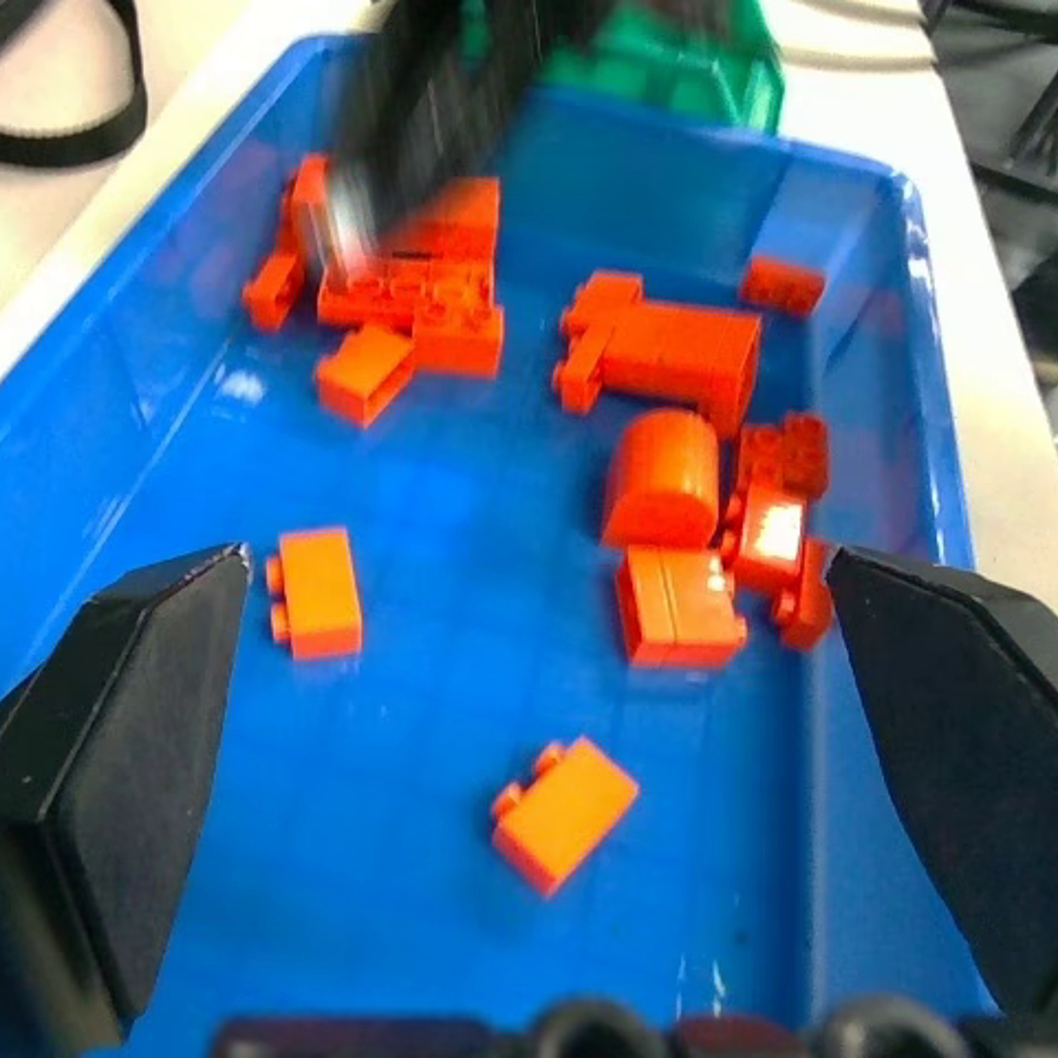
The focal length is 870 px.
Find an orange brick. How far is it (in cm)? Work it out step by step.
Position in the image: (549, 825)
Opposite edges: (509, 861), (610, 760)
Apparent span = √((610 − 509)² + (861 − 760)²) = 143 px
True span ≈ 3.2 cm
Distance from the camera = focal length × true span ÷ apparent span = 870 × 3.2 ÷ 143 = 19.5 cm
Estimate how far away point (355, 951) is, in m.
0.187
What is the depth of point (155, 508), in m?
0.247
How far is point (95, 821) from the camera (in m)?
0.062
